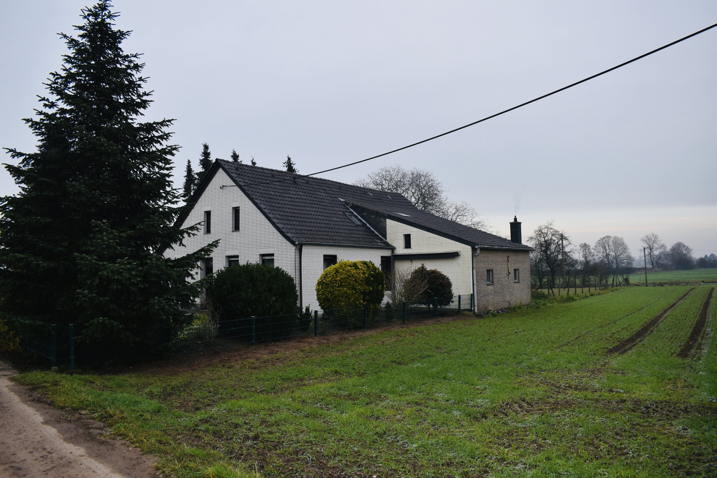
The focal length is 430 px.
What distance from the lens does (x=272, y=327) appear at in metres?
13.1

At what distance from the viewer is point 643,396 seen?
742cm

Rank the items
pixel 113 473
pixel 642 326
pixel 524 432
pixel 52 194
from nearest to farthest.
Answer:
pixel 113 473 < pixel 524 432 < pixel 52 194 < pixel 642 326

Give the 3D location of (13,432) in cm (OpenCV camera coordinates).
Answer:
(-471, 264, 583)

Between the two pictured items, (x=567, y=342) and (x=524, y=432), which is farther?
(x=567, y=342)

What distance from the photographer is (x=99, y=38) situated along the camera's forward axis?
34.2ft

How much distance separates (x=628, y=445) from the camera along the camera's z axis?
5352mm

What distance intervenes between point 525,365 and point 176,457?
796 centimetres

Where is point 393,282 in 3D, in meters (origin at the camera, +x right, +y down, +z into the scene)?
(1.58, 1.95, 19.09)

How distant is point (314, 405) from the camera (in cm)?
727

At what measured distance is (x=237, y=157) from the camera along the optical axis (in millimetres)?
51594

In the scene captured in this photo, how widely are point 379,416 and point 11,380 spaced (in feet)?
24.5

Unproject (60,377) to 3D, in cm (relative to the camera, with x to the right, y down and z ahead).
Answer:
(-582, 271, 834)

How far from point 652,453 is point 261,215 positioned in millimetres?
15674

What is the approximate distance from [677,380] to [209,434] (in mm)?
8872

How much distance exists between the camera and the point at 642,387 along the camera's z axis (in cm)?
799

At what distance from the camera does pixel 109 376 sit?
8.87 meters

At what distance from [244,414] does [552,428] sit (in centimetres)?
455

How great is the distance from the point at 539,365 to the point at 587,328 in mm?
7906

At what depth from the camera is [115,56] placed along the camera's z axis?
10586 mm

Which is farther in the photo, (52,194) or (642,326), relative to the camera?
(642,326)

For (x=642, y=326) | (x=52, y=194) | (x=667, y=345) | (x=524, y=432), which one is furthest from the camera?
(x=642, y=326)
